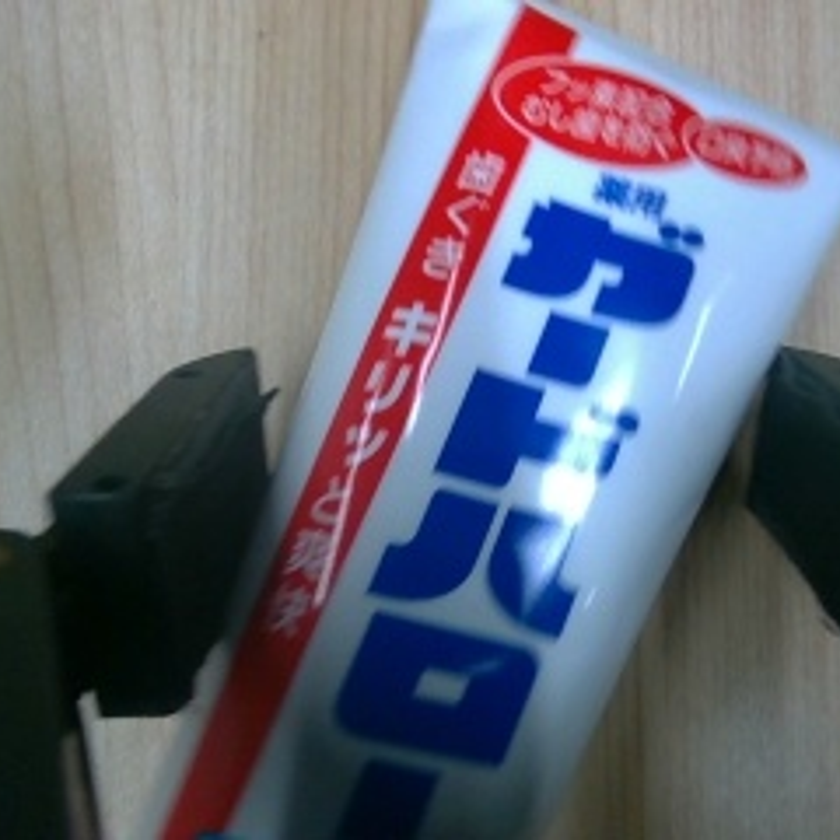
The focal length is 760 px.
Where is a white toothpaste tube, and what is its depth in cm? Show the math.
Position in the image: (544, 456)
Edges: (300, 402), (684, 532)
Apparent size = √((684 − 300)² + (532 − 402)²) = 405 px
Physical size ≈ 4.9 cm
Depth = focal length × physical size ÷ apparent size = 760 × 4.9 ÷ 405 = 9.2 cm
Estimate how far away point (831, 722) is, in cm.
10.5
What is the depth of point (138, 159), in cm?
10.7
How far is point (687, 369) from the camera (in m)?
0.091
